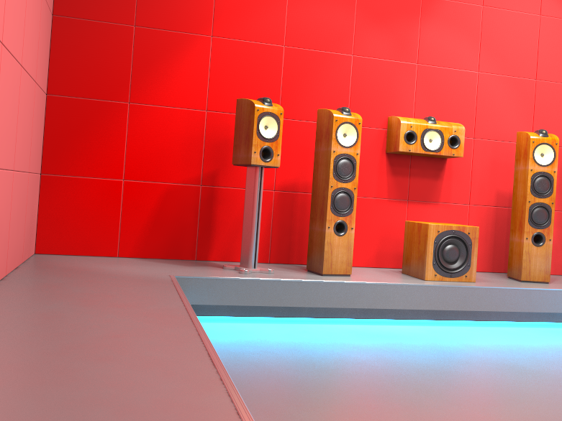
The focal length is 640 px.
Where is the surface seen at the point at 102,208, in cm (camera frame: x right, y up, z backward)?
(-114, 1, -411)

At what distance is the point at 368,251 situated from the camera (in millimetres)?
4557

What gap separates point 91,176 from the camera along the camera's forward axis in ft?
13.4

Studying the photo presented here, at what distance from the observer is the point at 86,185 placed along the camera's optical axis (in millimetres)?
4085

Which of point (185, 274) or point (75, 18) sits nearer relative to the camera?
point (185, 274)

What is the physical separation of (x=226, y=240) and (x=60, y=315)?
209 cm

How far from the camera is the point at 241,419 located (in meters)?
1.35

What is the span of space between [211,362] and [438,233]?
254 cm

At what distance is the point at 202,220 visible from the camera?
4269 millimetres

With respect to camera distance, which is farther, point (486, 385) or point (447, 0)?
point (447, 0)

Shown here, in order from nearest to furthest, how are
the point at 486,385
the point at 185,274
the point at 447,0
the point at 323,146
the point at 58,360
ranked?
the point at 58,360 < the point at 486,385 < the point at 185,274 < the point at 323,146 < the point at 447,0

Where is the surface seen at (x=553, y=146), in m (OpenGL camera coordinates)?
(1.85, 0.43, -4.27)

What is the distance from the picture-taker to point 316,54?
441cm

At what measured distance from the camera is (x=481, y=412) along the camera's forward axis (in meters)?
2.28

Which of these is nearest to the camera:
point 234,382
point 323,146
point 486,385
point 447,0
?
point 234,382

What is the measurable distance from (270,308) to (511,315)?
1631 millimetres

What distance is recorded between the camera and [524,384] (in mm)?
2691

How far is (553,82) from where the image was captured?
4.87m

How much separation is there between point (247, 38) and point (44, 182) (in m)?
1.61

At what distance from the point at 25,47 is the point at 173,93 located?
1205 mm

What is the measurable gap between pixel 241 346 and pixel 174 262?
120 centimetres

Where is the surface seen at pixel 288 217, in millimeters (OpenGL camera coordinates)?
(50, -47, -4405)

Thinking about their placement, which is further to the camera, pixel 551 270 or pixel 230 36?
pixel 551 270
